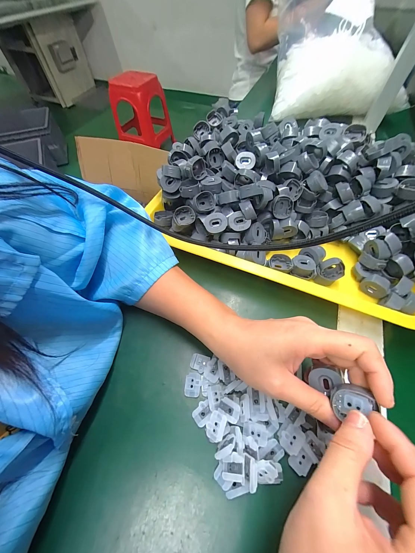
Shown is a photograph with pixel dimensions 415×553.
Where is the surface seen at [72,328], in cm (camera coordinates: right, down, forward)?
(-12.9, 5.0, 20.2)

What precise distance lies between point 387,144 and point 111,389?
42.9 centimetres

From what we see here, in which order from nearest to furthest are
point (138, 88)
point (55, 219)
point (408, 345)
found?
point (55, 219)
point (408, 345)
point (138, 88)

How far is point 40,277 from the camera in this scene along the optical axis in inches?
5.96

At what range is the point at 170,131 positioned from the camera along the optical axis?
2004 millimetres

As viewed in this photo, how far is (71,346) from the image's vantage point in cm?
19.7

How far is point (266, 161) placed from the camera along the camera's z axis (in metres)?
0.286

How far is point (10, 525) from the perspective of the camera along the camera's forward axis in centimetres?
12.9

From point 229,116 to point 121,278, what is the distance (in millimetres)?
334

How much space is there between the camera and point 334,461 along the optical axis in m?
0.123

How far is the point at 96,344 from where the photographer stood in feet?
0.705

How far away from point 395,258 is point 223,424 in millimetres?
270

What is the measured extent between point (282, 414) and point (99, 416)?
0.174 meters

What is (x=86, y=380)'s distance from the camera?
18.4cm

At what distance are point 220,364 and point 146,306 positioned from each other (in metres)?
0.102

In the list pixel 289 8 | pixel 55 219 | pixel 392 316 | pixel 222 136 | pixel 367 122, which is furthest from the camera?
pixel 289 8

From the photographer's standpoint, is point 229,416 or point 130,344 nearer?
point 229,416

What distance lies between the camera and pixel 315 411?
6.14 inches

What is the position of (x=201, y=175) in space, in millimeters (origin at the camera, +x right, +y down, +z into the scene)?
(-8, -136, 285)

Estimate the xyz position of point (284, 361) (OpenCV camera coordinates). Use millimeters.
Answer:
(58, 64, 160)

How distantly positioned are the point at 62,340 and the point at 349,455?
232 mm

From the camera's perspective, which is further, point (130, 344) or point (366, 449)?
point (130, 344)

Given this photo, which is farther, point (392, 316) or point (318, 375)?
point (392, 316)
